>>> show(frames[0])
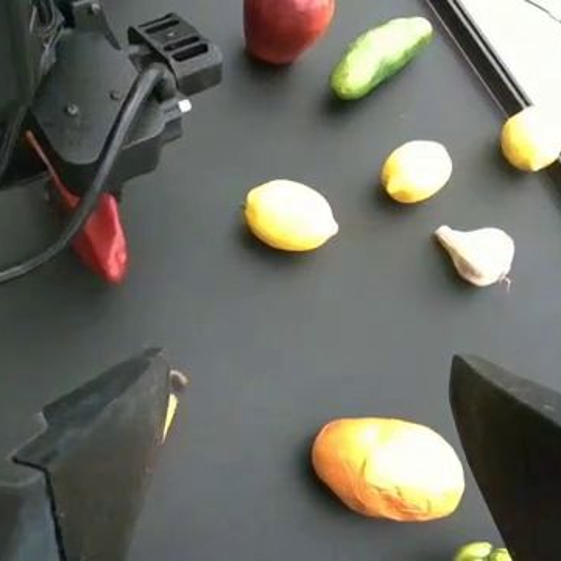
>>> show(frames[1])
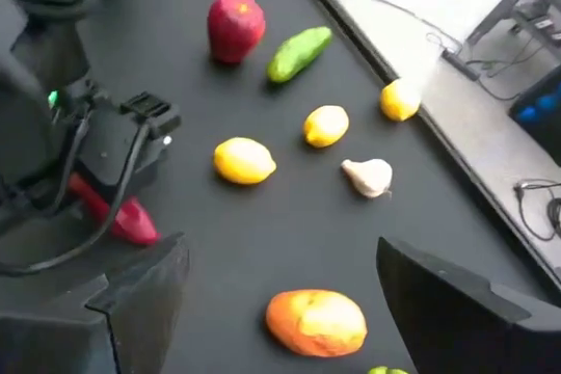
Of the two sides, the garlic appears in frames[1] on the right.
